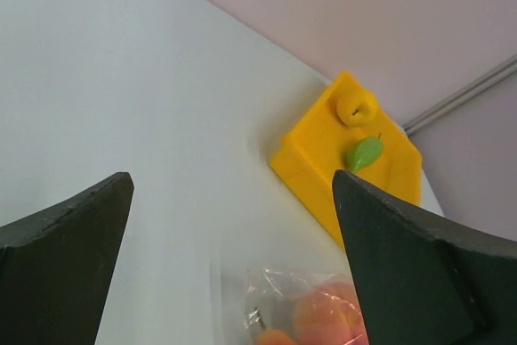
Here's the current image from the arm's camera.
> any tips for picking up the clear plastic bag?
Pinch a loose fold of the plastic and lift gently so you don't squash or spill what's inside.
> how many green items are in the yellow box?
just one
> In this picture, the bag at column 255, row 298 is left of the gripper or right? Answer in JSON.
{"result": "right"}
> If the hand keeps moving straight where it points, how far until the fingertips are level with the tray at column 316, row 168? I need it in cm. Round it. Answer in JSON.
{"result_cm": 16}
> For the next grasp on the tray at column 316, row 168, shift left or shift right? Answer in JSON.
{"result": "right"}
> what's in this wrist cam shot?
A pale tabletop with a yellow box holding a yellow fruit-like item and a green one, plus a clear plastic bag with orange-red round items in it, seen between two dark gripper fingers.
